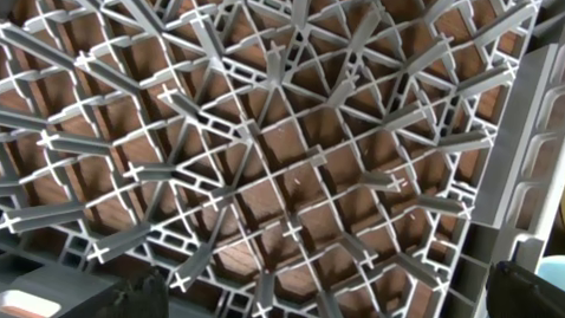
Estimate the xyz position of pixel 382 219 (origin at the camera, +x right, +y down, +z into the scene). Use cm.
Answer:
(8.9, 5.4, 33.6)

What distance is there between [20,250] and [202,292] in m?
0.14

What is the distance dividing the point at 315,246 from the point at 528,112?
214 mm

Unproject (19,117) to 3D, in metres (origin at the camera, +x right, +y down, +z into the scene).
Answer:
(-0.187, -0.030, 0.293)

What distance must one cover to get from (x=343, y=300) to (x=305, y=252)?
0.26 meters

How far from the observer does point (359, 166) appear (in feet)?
1.09

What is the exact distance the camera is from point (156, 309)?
10.2cm

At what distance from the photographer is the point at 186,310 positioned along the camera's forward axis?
0.32m

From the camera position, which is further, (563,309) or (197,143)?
(197,143)

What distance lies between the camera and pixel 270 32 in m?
0.33

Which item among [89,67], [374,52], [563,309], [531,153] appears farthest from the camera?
[374,52]

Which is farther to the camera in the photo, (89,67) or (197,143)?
(197,143)

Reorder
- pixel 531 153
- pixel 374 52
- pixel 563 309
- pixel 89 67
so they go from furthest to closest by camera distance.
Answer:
pixel 374 52, pixel 531 153, pixel 89 67, pixel 563 309

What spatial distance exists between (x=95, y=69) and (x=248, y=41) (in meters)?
0.12

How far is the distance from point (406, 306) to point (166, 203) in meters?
0.22

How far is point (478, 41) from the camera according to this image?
13.21 inches

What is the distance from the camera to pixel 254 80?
33.0cm

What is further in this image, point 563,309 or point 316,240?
point 316,240

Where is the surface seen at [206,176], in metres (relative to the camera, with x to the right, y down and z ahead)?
(-0.064, 0.015, 0.335)

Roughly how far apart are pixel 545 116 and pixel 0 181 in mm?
422

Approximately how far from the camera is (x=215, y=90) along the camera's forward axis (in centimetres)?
34.0

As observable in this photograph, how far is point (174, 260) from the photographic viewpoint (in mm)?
329

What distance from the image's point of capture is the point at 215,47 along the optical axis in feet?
0.97
